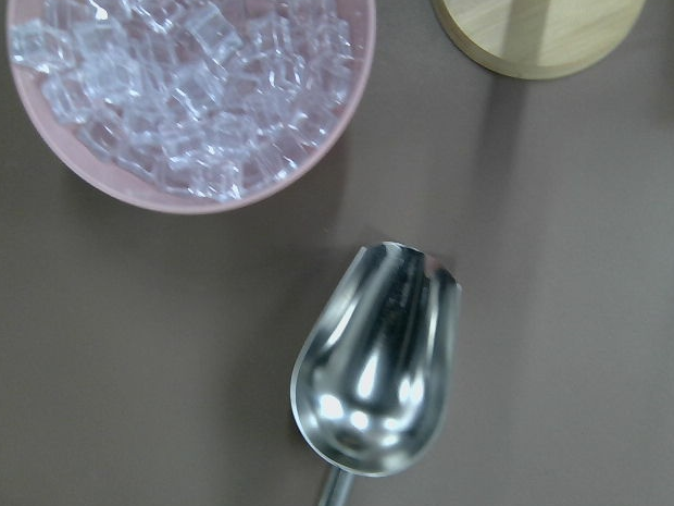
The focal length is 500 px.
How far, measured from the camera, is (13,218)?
36.8 cm

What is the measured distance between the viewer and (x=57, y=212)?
367mm

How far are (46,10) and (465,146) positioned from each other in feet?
0.92

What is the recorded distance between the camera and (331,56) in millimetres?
302

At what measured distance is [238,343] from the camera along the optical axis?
0.36 metres

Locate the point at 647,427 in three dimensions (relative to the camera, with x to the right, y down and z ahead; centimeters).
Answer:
(21.5, 12.1, 34.7)

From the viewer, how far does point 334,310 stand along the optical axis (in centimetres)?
32.9

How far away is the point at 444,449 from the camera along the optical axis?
0.35 metres

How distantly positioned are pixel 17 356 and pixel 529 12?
44.1cm

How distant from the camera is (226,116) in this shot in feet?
1.05

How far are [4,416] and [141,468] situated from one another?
0.11m

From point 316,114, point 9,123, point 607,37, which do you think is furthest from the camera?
point 9,123

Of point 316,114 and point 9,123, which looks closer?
point 316,114

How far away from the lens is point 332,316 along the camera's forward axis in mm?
328

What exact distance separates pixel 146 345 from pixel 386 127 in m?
0.23

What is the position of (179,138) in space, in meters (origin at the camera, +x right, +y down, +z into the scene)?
(-0.099, -0.072, 0.318)

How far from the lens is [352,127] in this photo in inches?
14.01

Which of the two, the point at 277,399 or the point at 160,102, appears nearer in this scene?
the point at 160,102

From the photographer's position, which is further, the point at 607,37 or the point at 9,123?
the point at 9,123

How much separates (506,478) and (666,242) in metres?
0.20

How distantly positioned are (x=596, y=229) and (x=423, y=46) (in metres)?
0.18

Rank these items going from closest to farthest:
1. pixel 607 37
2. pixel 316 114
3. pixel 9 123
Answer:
pixel 316 114 → pixel 607 37 → pixel 9 123

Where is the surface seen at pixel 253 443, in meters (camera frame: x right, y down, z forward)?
(-0.059, 0.136, 0.360)
